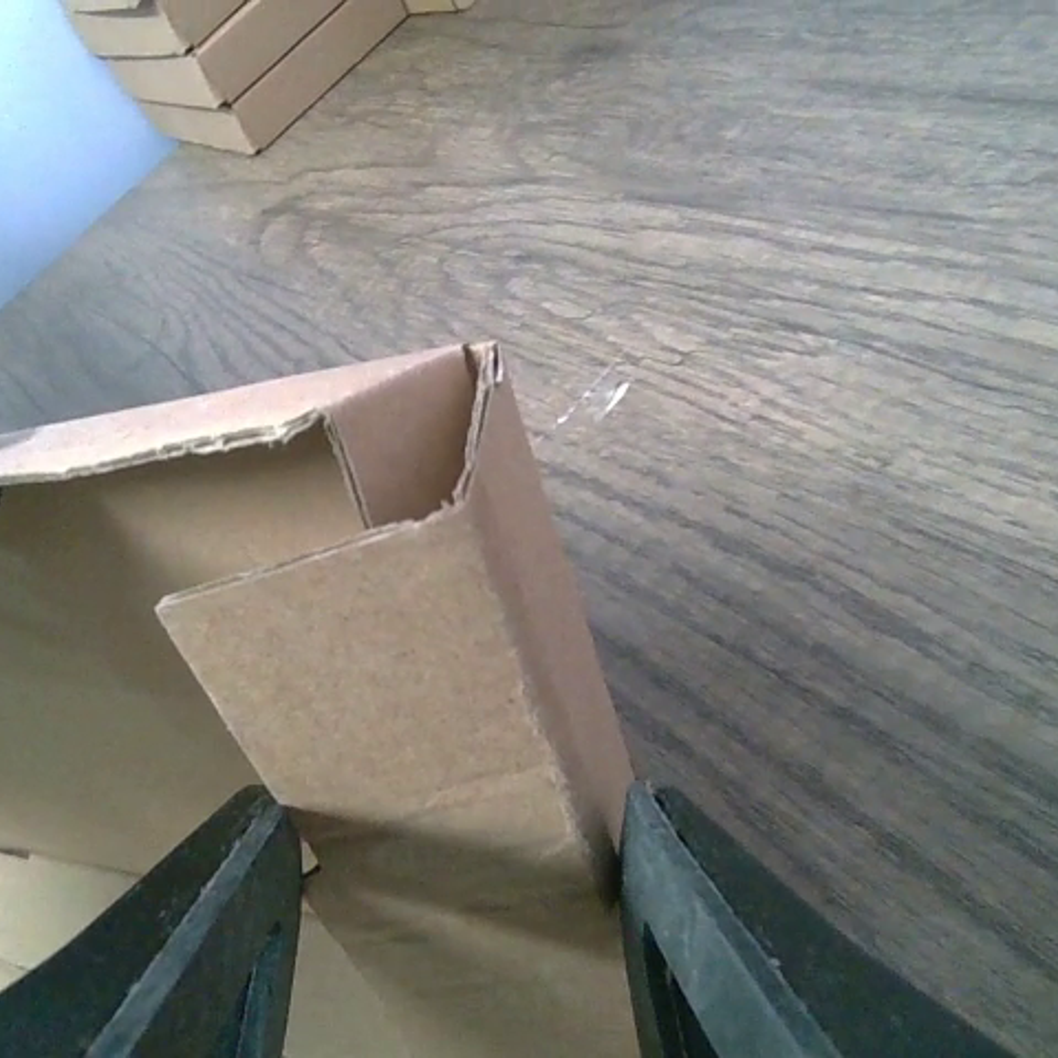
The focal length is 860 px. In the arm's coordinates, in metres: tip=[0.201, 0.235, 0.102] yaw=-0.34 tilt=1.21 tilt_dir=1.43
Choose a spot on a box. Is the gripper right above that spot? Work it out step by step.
Box: at (320, 556)
Where the gripper would land: (459, 839)
Error right in the picture ≈ 0.006 m (as if seen from straight overhead; perspective puts the point's pixel left of the landing spot)
Error up in the picture ≈ 0.010 m
Picture right, in the arm's axes = (cos(yaw), sin(yaw)) = (cos(-0.34), sin(-0.34)) = (0.943, -0.333)
Picture up, in the arm's axes = (-sin(yaw), cos(yaw)) = (0.333, 0.943)
Move = error right × picture right + error up × picture up = 0.006 × (0.943, -0.333) + 0.010 × (0.333, 0.943) = (0.009, 0.007) m
Target = tip + move = (0.201, 0.235) + (0.009, 0.007) = (0.210, 0.242) m
Distance to move = √(0.009² + 0.007²) = 0.011 m
Lined up (within 0.02 m)? 0.011 < 0.02, so yes
